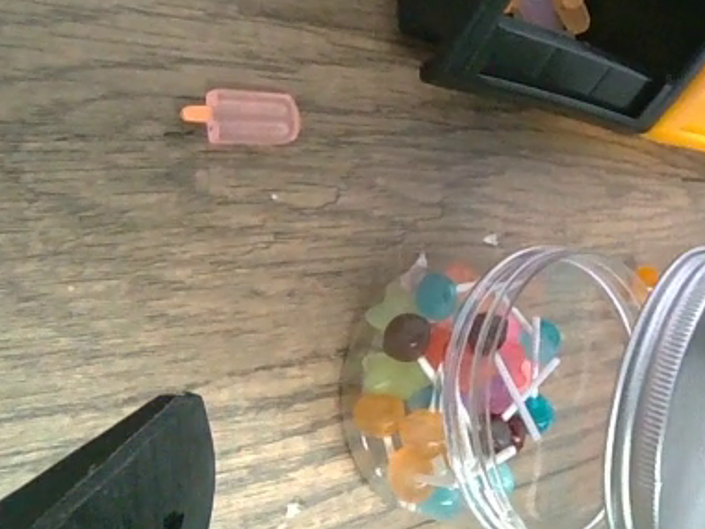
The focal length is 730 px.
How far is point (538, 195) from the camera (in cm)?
29.8
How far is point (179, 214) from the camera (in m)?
0.191
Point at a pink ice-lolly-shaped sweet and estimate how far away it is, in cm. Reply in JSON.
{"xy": [238, 116], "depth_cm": 20.3}
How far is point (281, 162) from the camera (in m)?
0.216
